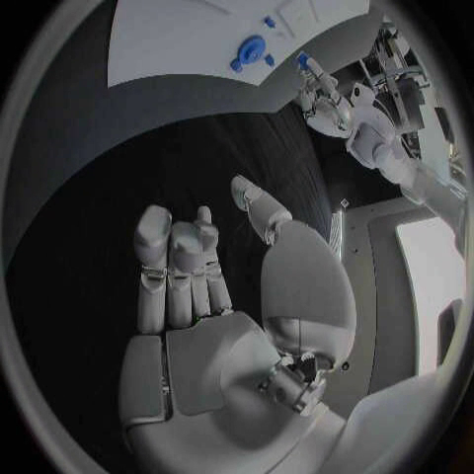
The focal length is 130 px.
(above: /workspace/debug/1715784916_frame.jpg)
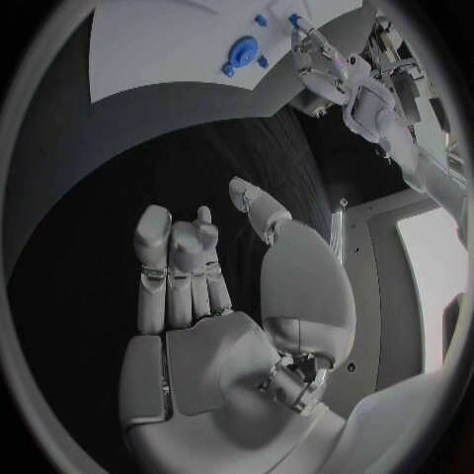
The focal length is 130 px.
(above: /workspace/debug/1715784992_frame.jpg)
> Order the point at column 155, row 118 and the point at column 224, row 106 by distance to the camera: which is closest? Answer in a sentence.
The point at column 155, row 118 is nearer the lens.
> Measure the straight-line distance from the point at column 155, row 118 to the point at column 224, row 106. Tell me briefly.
roughly 222 mm
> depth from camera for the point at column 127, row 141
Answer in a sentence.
I'd say 186 mm.
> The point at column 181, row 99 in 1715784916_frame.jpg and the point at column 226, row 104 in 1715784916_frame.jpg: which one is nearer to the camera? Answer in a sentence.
The closer one is the point at column 181, row 99 in 1715784916_frame.jpg.
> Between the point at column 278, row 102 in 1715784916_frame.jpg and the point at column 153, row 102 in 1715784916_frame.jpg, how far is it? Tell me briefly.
roughly 660 mm
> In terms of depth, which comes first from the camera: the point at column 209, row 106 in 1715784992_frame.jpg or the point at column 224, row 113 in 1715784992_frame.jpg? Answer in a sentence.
The point at column 209, row 106 in 1715784992_frame.jpg is closer.
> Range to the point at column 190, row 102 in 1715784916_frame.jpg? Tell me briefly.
248 mm, roughly.
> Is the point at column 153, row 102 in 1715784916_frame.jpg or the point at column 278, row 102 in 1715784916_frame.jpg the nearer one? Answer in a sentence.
The point at column 153, row 102 in 1715784916_frame.jpg is closest.
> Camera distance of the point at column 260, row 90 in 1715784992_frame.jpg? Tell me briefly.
Looks like 339 mm.
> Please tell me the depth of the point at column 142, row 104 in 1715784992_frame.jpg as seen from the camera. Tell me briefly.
Depth: 148 mm.
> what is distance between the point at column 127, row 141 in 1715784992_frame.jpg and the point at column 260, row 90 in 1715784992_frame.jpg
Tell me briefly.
Roughly 415 mm in a straight line.
